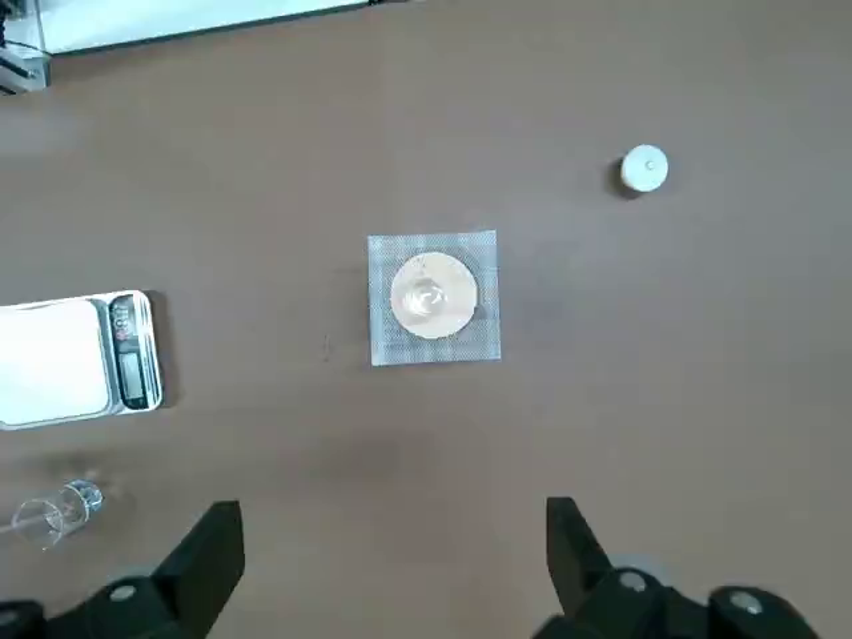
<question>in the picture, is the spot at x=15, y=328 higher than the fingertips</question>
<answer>Yes.</answer>
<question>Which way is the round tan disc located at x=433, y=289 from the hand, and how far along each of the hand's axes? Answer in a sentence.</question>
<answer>Measured from the fingertips in the gripper frame, the round tan disc located at x=433, y=289 lies 1.3 cm right, 4.6 cm up and 34.7 cm forward.</answer>
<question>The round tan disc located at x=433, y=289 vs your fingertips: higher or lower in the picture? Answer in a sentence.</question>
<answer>The round tan disc located at x=433, y=289 is higher in the picture.</answer>
